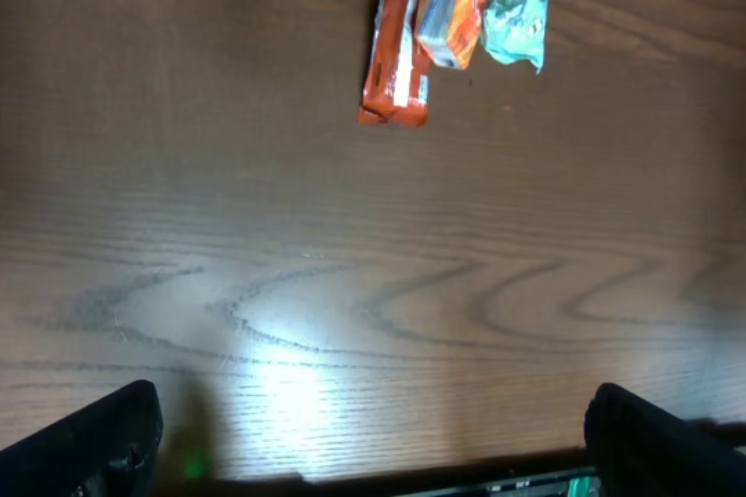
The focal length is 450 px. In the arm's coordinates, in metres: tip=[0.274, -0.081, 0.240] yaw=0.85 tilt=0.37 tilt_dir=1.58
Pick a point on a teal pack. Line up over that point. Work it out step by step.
Teal pack: pixel (513, 32)
Where the gripper would land: (274, 224)
Gap right in the image: about 0.158 m
Gap up in the image: about 0.134 m
Image right, in the arm's axes = (cos(yaw), sin(yaw)) = (cos(0.85), sin(0.85)) = (0.660, 0.751)
Image up, in the arm's axes = (-sin(yaw), cos(yaw)) = (-0.751, 0.660)
Move = gap right * image right + gap up * image up = 0.158 * (0.660, 0.751) + 0.134 * (-0.751, 0.660) = (0.004, 0.207) m
Goal = tip + move = (0.274, -0.081) + (0.004, 0.207) = (0.278, 0.126) m
Length of the move = sqrt(0.004^2 + 0.207^2) = 0.207 m
Lined up before the move (within 0.02 m)? 0.207 >= 0.02, so no
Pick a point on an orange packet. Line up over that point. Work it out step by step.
Orange packet: pixel (397, 83)
Where the gripper would land: (274, 224)
Gap right in the image: about 0.084 m
Gap up in the image: about 0.100 m
Image right, in the arm's axes = (cos(yaw), sin(yaw)) = (cos(0.85), sin(0.85)) = (0.660, 0.751)
Image up, in the arm's axes = (-sin(yaw), cos(yaw)) = (-0.751, 0.660)
Move = gap right * image right + gap up * image up = 0.084 * (0.660, 0.751) + 0.100 * (-0.751, 0.660) = (-0.020, 0.129) m
Goal = tip + move = (0.274, -0.081) + (-0.020, 0.129) = (0.254, 0.048) m
Length of the move = sqrt((-0.020)^2 + 0.129^2) = 0.131 m
Lined up before the move (within 0.02 m)? 0.131 >= 0.02, so no
